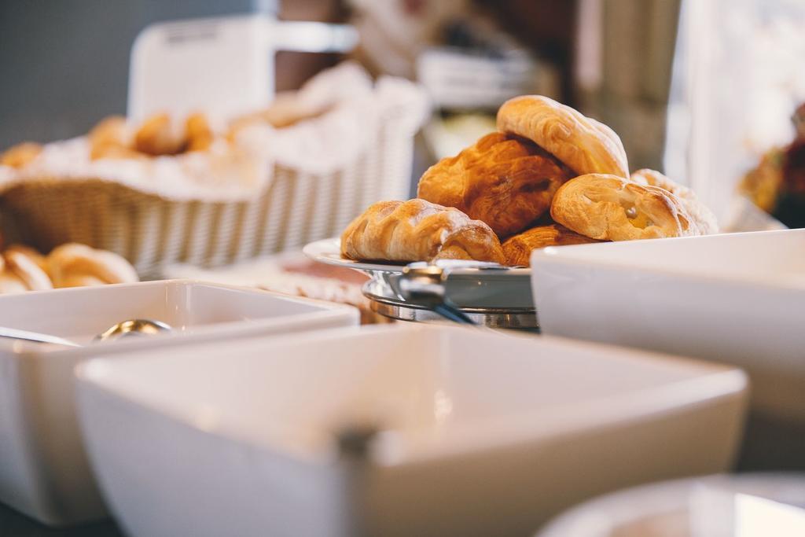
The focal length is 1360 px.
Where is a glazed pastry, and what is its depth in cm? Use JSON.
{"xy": [418, 234], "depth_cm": 97.9}
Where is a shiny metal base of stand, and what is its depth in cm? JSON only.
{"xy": [428, 314], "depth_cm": 92.6}
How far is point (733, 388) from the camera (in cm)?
63.0
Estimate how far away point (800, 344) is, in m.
0.700
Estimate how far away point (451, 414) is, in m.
0.733
